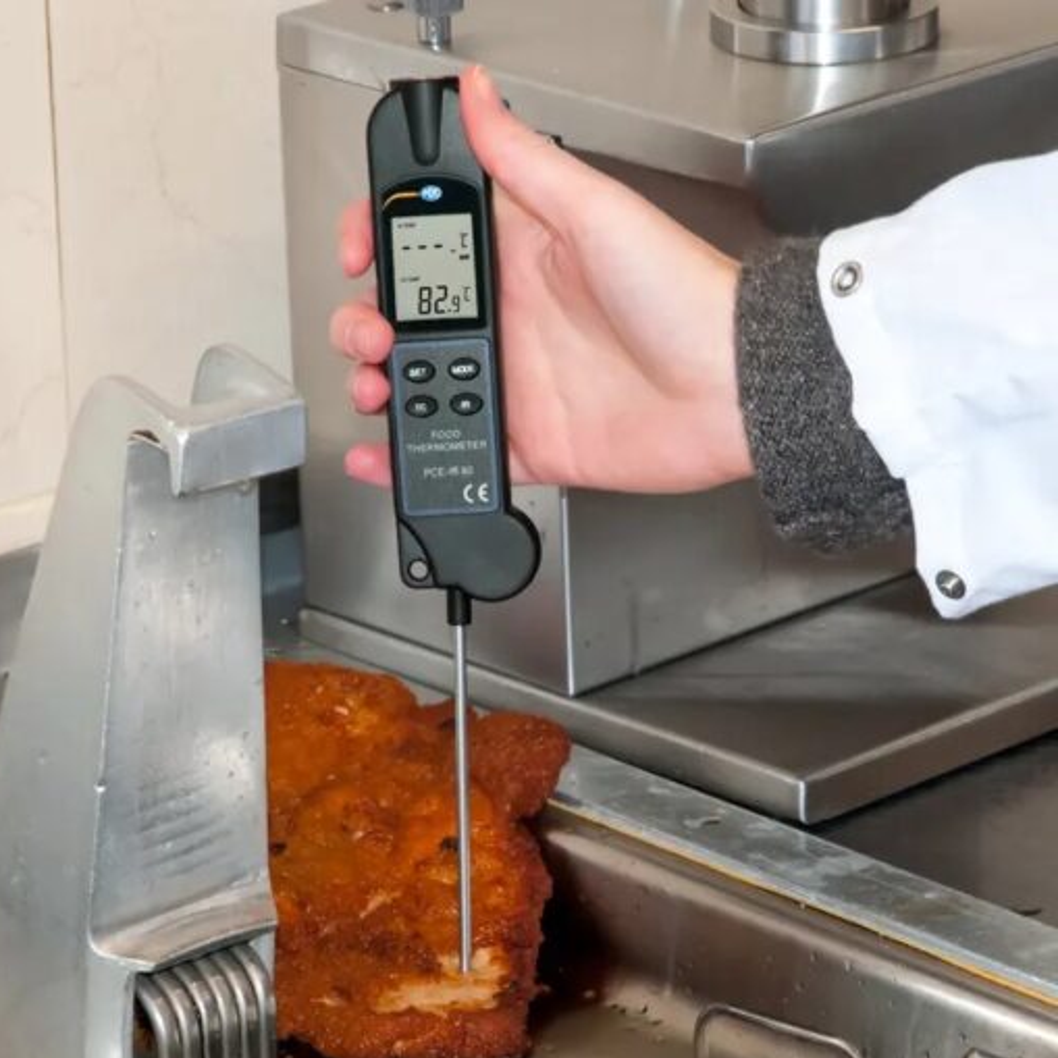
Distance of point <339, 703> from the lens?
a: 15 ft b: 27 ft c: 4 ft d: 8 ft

c

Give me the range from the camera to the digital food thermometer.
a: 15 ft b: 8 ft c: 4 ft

c

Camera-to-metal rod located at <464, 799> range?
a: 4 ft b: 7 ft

a

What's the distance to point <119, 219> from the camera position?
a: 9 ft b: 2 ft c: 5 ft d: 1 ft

c

